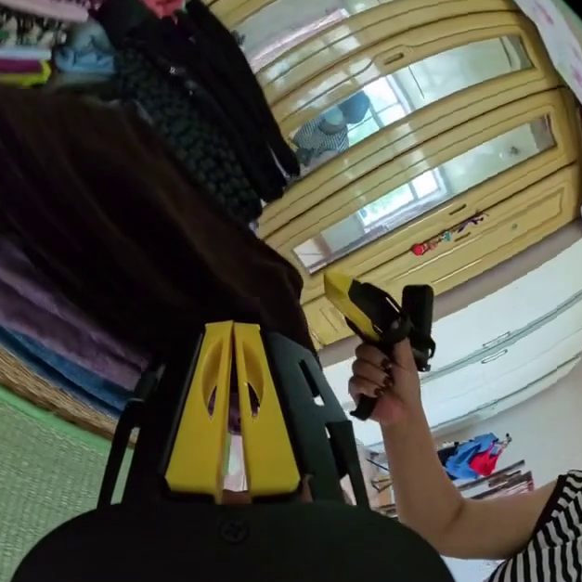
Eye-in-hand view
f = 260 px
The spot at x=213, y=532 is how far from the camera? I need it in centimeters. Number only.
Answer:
3.6
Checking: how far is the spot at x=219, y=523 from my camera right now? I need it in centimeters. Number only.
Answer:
3.9
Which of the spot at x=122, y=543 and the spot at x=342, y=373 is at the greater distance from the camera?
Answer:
spot at x=342, y=373
